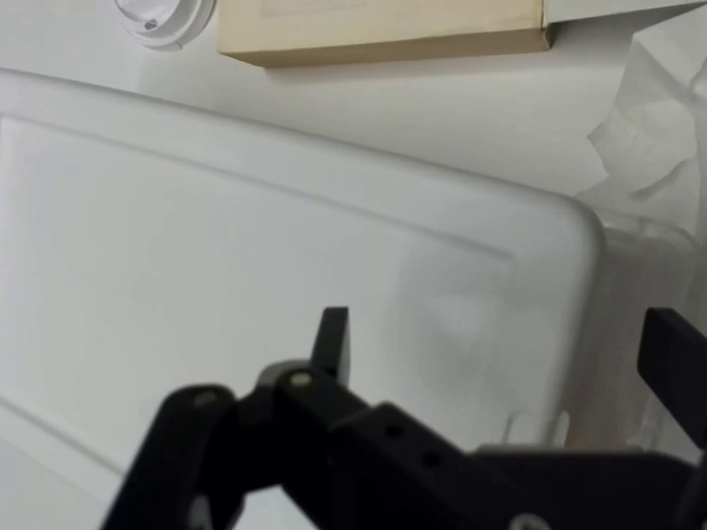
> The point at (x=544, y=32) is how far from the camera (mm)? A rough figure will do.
about 247 millimeters
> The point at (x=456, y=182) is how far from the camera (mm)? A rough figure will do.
about 181 millimeters
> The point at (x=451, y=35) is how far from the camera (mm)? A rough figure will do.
about 261 millimeters
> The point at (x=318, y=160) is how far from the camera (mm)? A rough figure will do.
about 206 millimeters
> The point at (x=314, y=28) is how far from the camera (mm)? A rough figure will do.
about 292 millimeters
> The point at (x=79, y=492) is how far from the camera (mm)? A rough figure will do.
about 470 millimeters
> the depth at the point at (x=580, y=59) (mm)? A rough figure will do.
about 266 millimeters
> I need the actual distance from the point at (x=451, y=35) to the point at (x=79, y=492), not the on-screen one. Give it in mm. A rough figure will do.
about 460 millimeters
